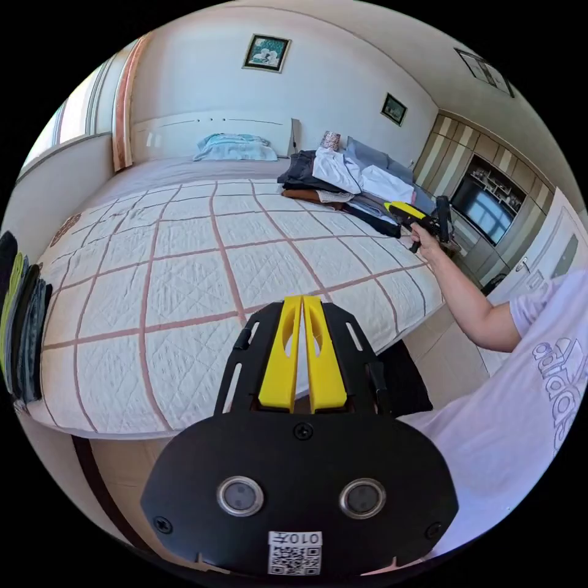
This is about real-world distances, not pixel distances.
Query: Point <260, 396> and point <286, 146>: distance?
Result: Roughly 2333 mm
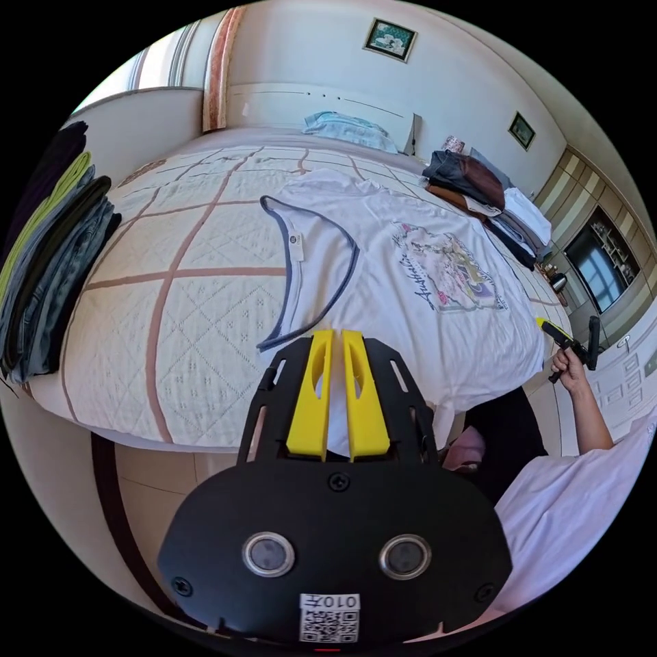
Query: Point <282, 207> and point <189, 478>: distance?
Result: Roughly 830 mm
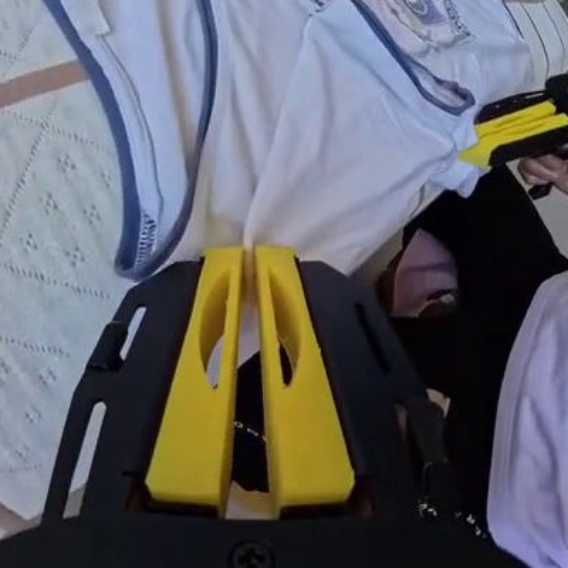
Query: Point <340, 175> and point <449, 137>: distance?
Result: Roughly 120 mm
